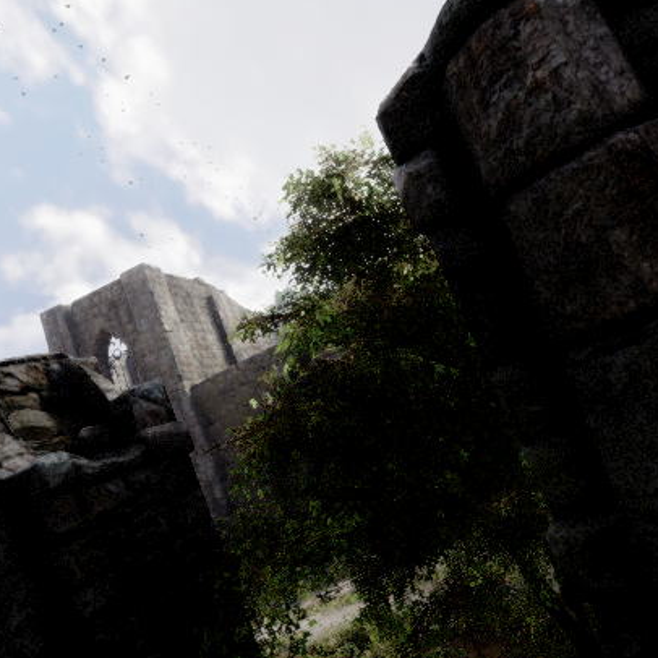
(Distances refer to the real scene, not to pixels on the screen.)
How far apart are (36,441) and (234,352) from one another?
77.0 feet

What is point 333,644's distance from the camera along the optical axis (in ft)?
36.4

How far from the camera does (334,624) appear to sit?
476 inches

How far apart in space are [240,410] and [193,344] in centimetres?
507

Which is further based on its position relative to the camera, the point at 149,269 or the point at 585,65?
the point at 149,269

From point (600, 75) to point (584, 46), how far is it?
0.39 feet

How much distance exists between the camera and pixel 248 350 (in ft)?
101

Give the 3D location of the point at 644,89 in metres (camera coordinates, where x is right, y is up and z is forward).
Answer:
(1.10, 0.83, 1.71)

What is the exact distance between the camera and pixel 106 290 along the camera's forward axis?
25.1 metres

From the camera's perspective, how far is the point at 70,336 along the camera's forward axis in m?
25.2

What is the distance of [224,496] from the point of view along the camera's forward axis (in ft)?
73.2

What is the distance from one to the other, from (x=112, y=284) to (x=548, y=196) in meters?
25.7

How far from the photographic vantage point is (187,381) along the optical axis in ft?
76.8

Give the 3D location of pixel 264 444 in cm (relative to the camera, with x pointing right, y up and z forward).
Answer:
(-61, -114, 516)

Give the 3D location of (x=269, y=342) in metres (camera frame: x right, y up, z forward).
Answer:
(-3.74, -0.90, 34.08)

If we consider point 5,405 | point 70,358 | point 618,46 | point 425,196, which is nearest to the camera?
point 618,46

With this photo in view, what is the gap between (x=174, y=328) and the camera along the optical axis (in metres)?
24.3

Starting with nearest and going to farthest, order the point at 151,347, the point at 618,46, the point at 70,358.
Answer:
the point at 618,46 → the point at 70,358 → the point at 151,347

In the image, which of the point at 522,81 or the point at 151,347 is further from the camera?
the point at 151,347

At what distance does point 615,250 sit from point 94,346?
26.2 meters

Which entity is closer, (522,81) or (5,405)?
(522,81)

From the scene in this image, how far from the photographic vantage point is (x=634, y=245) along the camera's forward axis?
61.3 inches

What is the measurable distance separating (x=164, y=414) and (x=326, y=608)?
10.5 meters
